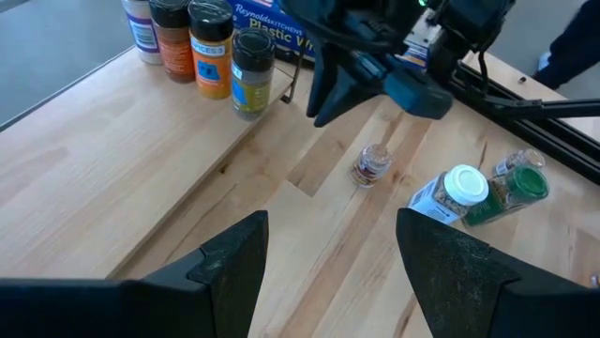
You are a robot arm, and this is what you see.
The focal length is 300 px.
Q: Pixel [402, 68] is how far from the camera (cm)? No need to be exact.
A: 22 centimeters
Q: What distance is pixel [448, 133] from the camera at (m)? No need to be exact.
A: 0.50 meters
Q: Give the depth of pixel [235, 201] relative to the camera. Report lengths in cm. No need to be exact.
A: 38 centimeters
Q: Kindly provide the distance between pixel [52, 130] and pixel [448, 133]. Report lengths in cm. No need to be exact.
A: 54 centimeters
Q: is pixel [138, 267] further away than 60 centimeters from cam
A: no
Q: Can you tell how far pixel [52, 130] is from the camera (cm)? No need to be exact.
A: 33 centimeters
